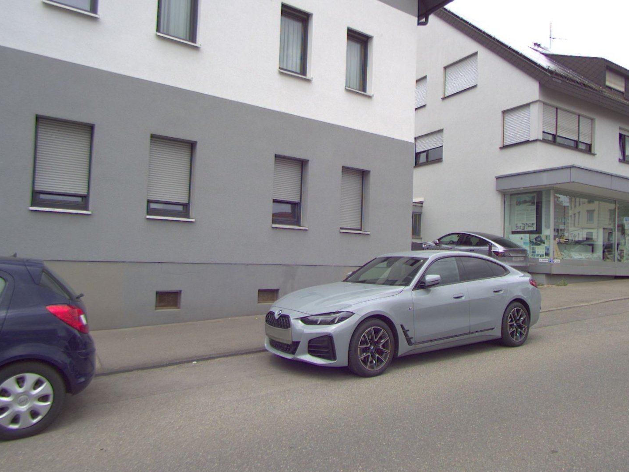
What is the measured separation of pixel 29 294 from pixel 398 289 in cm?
397

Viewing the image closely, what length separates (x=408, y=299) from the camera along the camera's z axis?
5.54 m

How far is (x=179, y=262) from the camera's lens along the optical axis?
324 inches

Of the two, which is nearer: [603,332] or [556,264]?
[603,332]

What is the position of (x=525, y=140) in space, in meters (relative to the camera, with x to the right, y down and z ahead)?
(7.74, -3.38, 15.99)

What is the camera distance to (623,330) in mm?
7421

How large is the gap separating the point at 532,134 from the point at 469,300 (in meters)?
12.2

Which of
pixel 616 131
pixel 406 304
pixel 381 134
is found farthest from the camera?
pixel 616 131

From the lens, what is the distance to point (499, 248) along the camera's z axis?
1468 centimetres

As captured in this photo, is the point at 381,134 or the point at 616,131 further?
the point at 616,131

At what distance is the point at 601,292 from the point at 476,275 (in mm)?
8403

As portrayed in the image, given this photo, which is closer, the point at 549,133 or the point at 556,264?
the point at 556,264

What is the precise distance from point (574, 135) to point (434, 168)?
5.58 metres

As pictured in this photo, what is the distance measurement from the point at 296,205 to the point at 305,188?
0.45 meters

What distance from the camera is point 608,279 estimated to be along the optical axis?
51.0ft

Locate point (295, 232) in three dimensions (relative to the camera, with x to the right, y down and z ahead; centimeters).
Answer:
(-42, -7, 956)

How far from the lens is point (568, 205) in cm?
1683

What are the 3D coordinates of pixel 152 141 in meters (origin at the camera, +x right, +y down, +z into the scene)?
(-3.09, -1.73, 8.21)

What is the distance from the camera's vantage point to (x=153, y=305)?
8.00 m

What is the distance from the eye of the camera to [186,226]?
8300 mm

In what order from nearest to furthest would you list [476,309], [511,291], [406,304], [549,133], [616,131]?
[406,304] → [476,309] → [511,291] → [549,133] → [616,131]

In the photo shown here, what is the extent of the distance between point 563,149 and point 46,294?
17.8 m

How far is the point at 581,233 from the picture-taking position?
2033 cm
